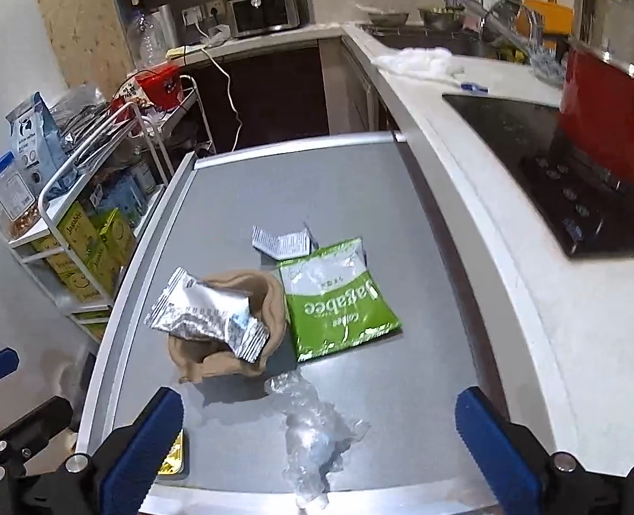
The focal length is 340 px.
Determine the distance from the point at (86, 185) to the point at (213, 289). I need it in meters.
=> Close to 0.668 meters.
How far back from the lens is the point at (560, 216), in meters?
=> It's 0.199 meters away.
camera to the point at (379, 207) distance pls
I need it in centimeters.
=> It's roughly 42.1 centimeters from the lens.
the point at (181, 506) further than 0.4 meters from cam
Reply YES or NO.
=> NO
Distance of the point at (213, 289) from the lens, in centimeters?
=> Somewhere near 27.8 centimeters.
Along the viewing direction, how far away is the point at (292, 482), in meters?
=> I'd say 0.209 meters.
